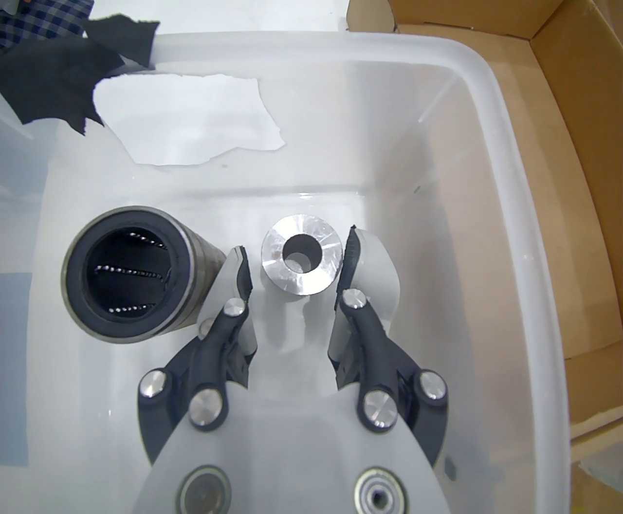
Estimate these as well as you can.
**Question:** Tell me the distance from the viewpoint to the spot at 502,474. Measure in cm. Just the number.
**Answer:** 6.6

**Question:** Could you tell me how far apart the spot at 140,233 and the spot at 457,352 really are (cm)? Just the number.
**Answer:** 14.1

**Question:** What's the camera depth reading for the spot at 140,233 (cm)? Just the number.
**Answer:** 9.9

